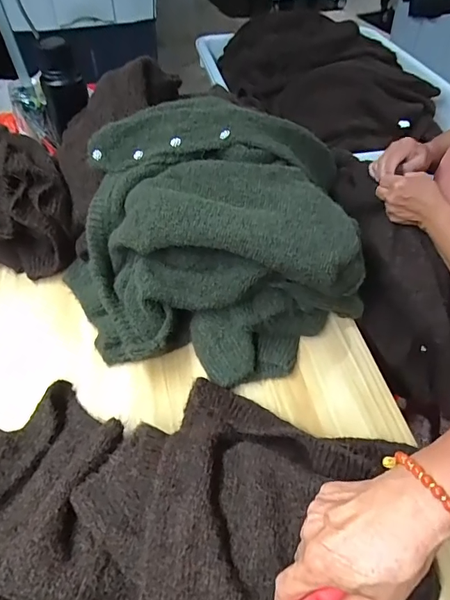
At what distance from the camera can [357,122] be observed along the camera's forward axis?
3.465ft

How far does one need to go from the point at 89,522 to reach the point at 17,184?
0.48 meters

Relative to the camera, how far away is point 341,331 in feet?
2.04

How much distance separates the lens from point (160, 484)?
1.375ft

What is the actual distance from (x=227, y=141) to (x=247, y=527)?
1.570ft

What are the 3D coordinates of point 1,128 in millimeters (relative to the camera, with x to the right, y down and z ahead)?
(-347, -266, 645)

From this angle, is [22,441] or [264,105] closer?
[22,441]

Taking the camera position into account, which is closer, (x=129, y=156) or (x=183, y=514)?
(x=183, y=514)

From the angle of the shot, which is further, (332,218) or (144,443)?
(332,218)

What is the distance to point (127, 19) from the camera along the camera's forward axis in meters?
1.79

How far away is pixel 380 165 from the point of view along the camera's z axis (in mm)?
702

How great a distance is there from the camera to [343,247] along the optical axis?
528mm

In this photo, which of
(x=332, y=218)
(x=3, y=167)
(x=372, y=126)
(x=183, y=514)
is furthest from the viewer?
(x=372, y=126)

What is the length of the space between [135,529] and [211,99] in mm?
579

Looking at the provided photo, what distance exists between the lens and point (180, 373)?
58.5 cm

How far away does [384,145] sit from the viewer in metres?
1.11

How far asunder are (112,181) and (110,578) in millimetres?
487

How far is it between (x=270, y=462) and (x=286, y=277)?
0.706ft

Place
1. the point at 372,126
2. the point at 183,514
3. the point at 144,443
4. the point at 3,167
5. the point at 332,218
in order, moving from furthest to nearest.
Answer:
the point at 372,126 → the point at 3,167 → the point at 332,218 → the point at 144,443 → the point at 183,514

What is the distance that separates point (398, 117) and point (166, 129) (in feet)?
2.66

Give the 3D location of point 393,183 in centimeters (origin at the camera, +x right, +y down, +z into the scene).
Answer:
(25.6, -17.7, 63.8)

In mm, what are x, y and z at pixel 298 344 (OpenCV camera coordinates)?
(107, 65, 618)

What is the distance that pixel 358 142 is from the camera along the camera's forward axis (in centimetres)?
108.4
